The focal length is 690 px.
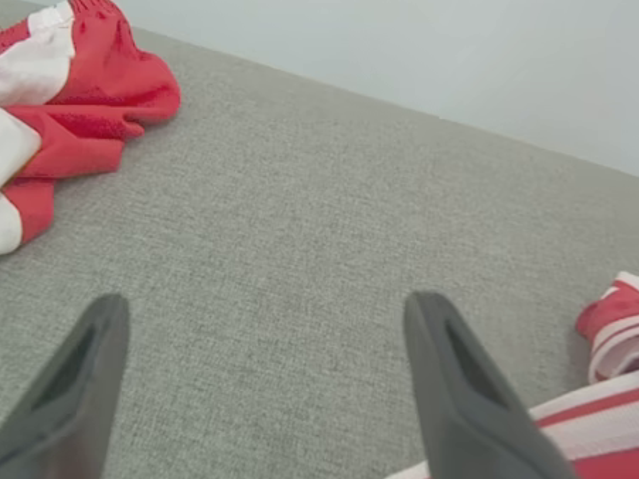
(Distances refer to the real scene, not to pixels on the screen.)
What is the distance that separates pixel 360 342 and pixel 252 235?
0.07 metres

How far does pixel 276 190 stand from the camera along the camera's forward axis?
0.999 feet

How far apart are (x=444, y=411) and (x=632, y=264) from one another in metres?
0.28

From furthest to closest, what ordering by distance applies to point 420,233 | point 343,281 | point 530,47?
point 530,47 → point 420,233 → point 343,281

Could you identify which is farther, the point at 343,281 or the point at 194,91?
the point at 194,91

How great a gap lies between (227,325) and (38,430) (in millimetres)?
152

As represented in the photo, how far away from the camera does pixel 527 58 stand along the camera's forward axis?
602 mm

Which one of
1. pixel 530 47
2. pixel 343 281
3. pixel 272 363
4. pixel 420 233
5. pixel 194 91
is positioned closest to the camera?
pixel 272 363

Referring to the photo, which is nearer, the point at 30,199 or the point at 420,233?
the point at 30,199

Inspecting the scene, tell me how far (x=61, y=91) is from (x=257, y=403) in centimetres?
16.7

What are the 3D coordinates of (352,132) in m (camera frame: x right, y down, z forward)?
(0.018, -0.059, 0.389)

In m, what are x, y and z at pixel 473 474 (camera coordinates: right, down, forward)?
(0.018, 0.028, 0.081)

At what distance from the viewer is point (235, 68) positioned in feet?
1.44

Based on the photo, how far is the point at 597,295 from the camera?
299 mm

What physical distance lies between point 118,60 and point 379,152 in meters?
0.14

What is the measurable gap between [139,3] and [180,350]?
47.6 cm

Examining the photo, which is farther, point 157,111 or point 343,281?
point 157,111

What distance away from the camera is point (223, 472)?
186 mm

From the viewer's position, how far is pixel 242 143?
0.34 m

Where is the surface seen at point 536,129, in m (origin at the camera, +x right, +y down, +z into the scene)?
(0.191, -0.096, 0.629)

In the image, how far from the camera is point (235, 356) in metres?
0.22

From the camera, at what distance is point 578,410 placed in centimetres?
19.6

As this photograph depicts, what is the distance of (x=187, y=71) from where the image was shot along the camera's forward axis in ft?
1.34
